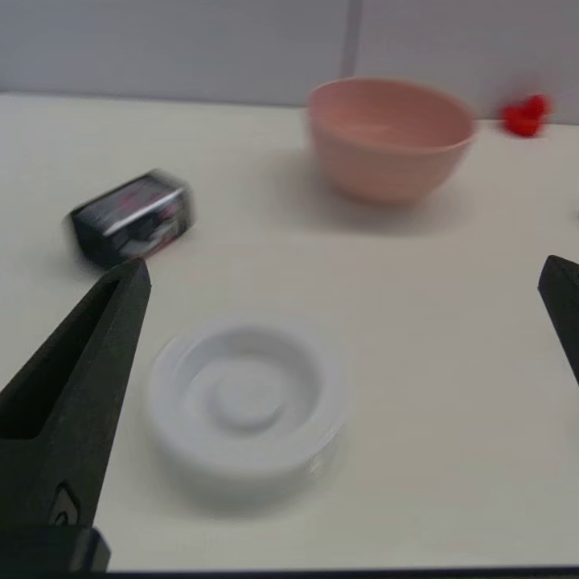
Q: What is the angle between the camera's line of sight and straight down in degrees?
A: 48°
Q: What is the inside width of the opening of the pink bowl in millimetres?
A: 139 mm
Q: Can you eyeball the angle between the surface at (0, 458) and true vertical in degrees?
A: 81°
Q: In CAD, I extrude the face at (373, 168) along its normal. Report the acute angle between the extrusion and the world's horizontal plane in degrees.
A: 19°
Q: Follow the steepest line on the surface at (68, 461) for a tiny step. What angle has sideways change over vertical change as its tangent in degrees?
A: 4°
